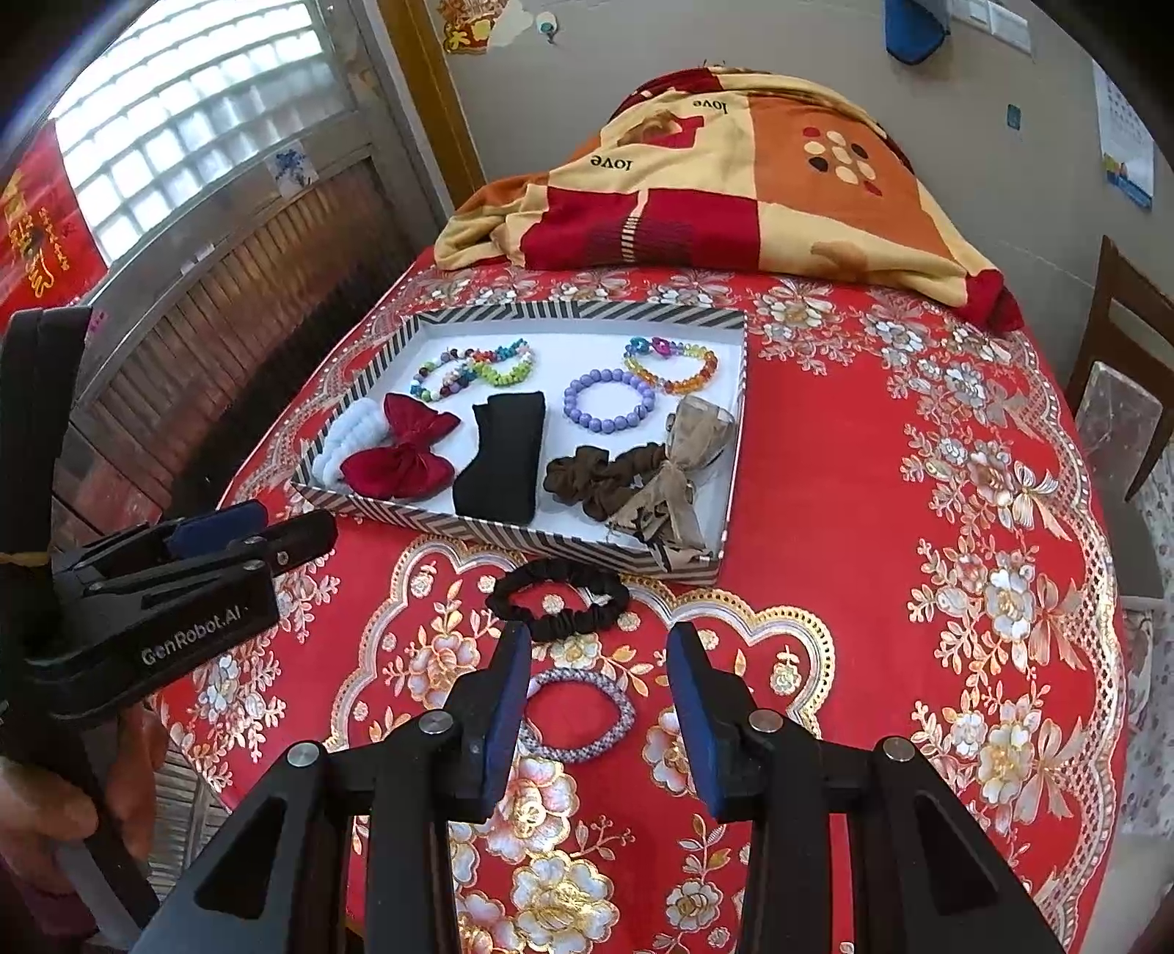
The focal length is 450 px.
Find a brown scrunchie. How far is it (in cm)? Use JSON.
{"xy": [577, 478], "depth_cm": 27.2}
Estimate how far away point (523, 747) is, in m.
0.218
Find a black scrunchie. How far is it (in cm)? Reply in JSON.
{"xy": [596, 617], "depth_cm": 24.1}
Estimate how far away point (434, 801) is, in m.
0.060
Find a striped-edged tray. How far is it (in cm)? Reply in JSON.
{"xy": [637, 561], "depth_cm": 23.7}
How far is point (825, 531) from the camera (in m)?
0.253
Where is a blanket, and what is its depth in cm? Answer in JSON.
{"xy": [715, 166], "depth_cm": 40.7}
